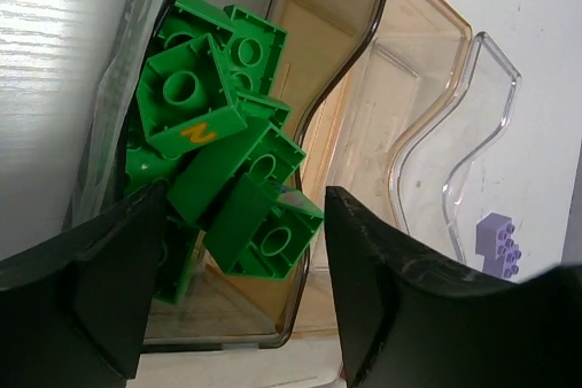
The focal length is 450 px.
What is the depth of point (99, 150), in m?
0.161
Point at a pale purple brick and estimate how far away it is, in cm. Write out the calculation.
Location: (498, 243)
Opposite edges: (493, 258), (496, 213)
Size in the image = √((496 − 493)² + (258 − 213)²) = 45 px
Actual size ≈ 4.3 cm
Depth = focal length × actual size ÷ size in the image = 450 × 4.3 ÷ 45 = 43.0 cm
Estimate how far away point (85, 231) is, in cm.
10.0
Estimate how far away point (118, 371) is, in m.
0.101
